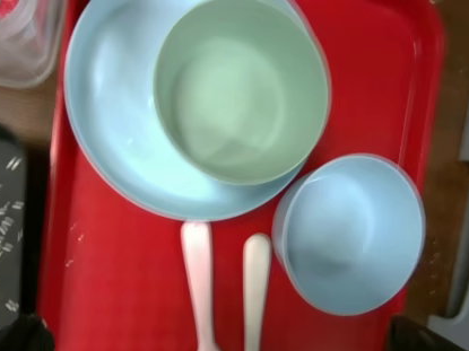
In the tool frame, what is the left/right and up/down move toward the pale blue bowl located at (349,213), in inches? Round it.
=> 4 in right; 3 in down
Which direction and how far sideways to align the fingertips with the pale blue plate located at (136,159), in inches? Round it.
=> 2 in left
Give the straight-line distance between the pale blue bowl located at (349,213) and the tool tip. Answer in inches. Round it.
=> ~10 in
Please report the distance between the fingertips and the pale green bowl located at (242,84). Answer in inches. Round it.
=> ~9 in
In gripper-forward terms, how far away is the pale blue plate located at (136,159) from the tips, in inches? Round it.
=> ~7 in
